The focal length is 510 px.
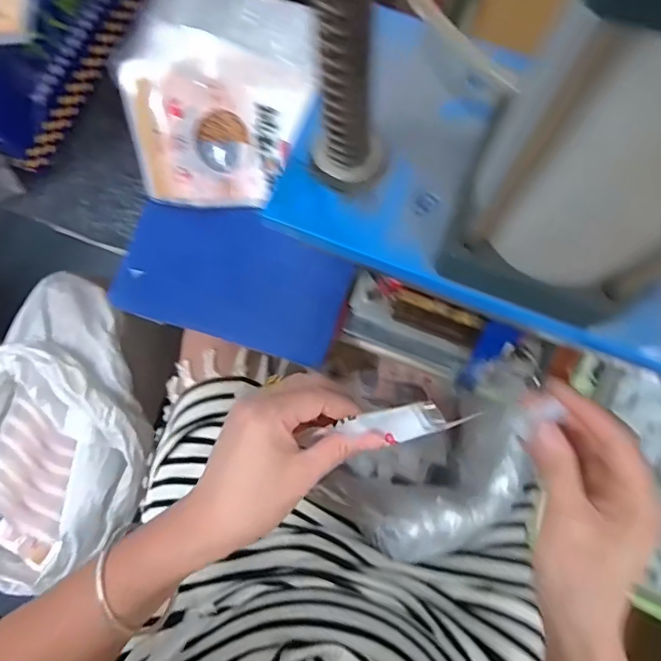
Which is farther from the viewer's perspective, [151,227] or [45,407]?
[45,407]

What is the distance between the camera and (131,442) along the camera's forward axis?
0.81 m

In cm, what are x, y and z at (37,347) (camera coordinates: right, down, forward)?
(-43.2, 2.4, 77.6)

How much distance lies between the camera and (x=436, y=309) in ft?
1.32

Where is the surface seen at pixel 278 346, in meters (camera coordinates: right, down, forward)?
(-0.044, 0.013, 0.438)

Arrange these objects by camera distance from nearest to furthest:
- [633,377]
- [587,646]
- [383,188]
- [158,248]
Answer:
[383,188] → [587,646] → [633,377] → [158,248]

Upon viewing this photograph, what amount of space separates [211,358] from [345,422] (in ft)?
0.97

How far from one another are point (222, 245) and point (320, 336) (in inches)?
4.46

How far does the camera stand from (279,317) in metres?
0.44

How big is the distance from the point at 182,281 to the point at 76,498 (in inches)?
21.37

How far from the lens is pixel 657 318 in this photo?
8.85 inches

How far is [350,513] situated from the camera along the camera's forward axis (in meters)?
0.55

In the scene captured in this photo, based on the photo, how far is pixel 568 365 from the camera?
401 mm

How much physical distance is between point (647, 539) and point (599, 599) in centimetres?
4.0

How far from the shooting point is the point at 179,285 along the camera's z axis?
1.439 feet

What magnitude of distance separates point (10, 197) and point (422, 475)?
21.32 inches

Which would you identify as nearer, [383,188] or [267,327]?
[383,188]

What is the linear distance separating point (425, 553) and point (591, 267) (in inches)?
16.41

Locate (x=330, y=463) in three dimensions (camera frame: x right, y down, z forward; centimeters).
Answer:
(0.1, 8.0, 31.0)

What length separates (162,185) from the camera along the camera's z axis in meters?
0.45

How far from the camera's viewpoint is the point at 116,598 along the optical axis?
0.977 ft

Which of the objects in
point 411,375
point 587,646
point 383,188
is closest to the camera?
point 383,188

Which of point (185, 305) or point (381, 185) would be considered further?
point (185, 305)
